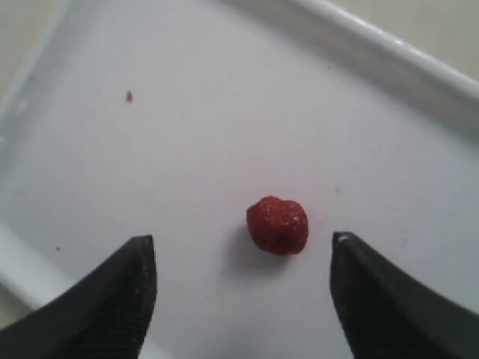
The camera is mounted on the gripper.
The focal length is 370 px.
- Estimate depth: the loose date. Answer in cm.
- I'd say 14.5 centimeters.
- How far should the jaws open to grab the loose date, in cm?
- It measures about 2.5 centimeters.
